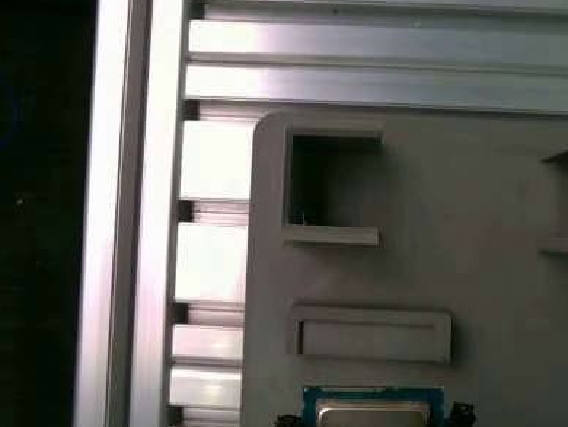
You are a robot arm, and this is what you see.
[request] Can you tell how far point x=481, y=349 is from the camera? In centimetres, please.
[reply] roughly 21.0 cm
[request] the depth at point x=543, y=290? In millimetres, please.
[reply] roughly 207 mm
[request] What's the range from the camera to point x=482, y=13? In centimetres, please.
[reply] roughly 22.0 cm
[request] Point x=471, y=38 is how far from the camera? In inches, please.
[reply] roughly 8.7 in
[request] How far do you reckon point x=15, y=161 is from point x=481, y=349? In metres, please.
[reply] roughly 1.130 m
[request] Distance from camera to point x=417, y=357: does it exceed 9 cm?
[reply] yes
